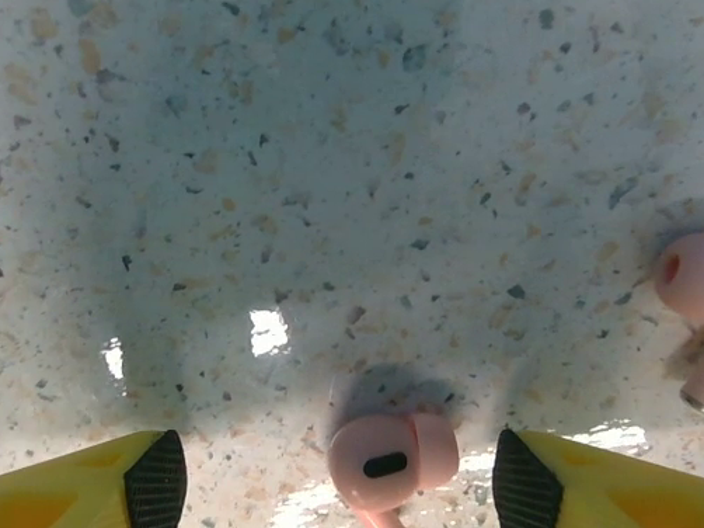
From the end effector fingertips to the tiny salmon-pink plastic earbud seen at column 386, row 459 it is 0.9cm.
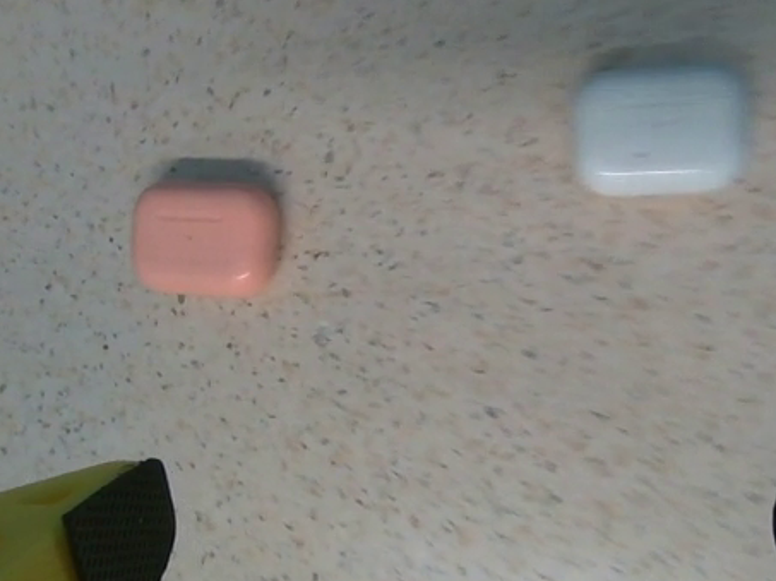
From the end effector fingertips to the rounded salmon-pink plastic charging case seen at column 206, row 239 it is 19.3cm.
